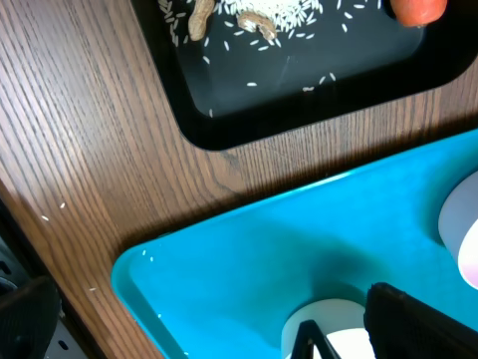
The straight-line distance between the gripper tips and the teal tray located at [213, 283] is 242 mm.
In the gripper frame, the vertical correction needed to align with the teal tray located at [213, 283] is 165 mm down.
